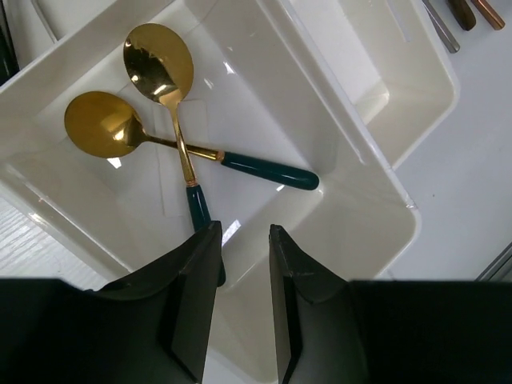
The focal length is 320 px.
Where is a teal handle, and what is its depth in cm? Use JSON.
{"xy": [286, 175], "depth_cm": 24.3}
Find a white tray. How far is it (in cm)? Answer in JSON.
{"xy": [274, 102], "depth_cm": 22.2}
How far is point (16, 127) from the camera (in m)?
0.165
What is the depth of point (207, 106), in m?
0.222
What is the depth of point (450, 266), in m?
0.348
